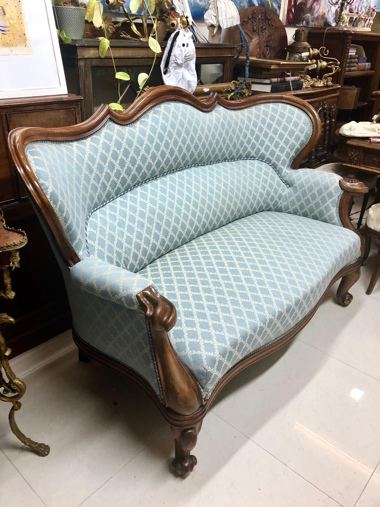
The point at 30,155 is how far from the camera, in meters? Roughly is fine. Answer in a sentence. The camera is separated from the point at 30,155 by 1.71 m.
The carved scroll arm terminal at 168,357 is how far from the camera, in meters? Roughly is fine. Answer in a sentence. The camera is separated from the carved scroll arm terminal at 168,357 by 1.66 m.
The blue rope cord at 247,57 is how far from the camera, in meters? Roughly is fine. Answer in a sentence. The camera is separated from the blue rope cord at 247,57 by 2.75 m.
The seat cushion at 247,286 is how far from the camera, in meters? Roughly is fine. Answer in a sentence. The camera is separated from the seat cushion at 247,286 by 1.99 m.
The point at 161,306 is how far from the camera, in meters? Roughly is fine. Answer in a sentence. The camera is separated from the point at 161,306 by 1.57 m.
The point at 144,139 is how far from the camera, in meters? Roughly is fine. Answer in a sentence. The camera is separated from the point at 144,139 by 2.07 m.
